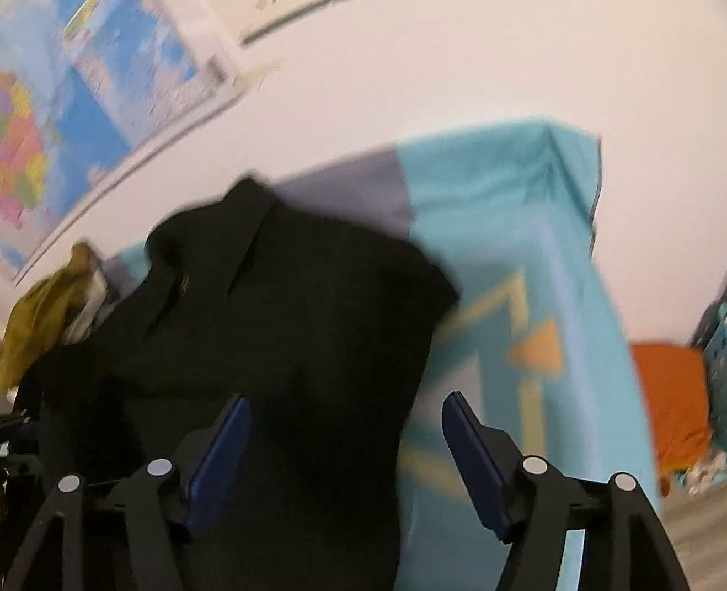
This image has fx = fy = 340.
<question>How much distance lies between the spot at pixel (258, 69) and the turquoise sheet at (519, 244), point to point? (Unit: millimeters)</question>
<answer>256 millimetres</answer>
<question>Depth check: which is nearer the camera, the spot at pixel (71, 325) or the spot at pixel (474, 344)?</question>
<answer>the spot at pixel (474, 344)</answer>
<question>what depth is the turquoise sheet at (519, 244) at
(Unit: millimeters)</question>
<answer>208 millimetres</answer>
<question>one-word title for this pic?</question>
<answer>Fabric</answer>
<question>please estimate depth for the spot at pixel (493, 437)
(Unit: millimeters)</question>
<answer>85 millimetres</answer>
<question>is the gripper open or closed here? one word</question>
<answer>Open</answer>
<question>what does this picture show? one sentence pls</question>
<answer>Dark gripper fingers are in front of a black garment draped over patterned turquoise fabric, with a pale wall and a colorful map behind.</answer>
